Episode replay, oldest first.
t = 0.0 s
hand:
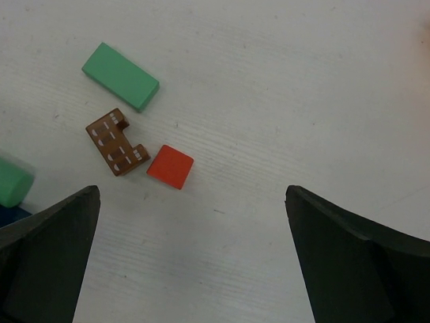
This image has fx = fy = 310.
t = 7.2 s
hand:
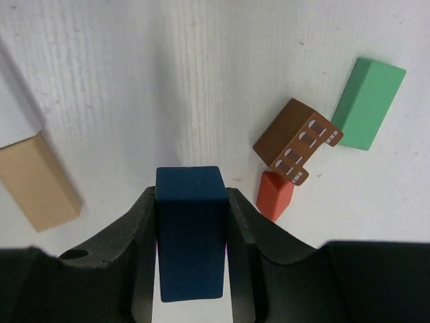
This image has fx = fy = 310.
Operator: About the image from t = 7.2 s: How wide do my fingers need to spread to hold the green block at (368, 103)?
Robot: 31mm
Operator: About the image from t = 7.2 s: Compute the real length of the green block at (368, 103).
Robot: 57mm
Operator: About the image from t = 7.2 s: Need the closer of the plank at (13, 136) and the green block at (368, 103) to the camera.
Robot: the plank
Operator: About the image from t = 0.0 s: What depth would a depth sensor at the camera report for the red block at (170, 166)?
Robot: 244mm
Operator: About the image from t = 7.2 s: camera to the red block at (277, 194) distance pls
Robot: 209mm
